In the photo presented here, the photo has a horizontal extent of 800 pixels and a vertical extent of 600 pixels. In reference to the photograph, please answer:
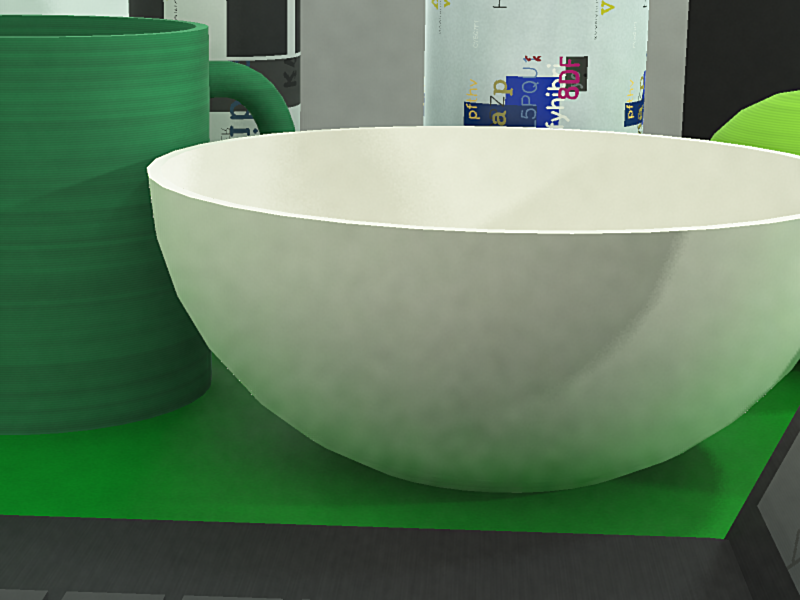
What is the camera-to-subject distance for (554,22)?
17.60 inches

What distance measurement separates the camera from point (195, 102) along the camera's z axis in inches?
15.83

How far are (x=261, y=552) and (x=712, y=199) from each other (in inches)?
7.33

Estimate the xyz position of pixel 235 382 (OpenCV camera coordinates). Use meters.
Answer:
(-0.043, 0.022, 0.434)

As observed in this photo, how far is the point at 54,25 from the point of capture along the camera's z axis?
452 millimetres

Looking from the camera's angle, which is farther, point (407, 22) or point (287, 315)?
point (407, 22)

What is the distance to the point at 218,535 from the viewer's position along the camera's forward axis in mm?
293

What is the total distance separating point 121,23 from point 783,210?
0.183 meters

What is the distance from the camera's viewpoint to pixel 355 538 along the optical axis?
29.2 centimetres

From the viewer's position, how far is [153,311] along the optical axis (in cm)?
39.7

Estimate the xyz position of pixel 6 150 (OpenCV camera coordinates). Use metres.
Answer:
(-0.089, -0.034, 0.371)

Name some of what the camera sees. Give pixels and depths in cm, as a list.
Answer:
- mug (94, 214): 38.1 cm

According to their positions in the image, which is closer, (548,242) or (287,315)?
(548,242)

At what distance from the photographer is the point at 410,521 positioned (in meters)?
0.335

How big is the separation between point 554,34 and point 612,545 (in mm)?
195

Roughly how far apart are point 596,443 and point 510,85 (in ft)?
0.506

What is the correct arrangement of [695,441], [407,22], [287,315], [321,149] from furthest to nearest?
[407,22], [321,149], [695,441], [287,315]

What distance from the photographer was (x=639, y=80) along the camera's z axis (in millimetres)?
468
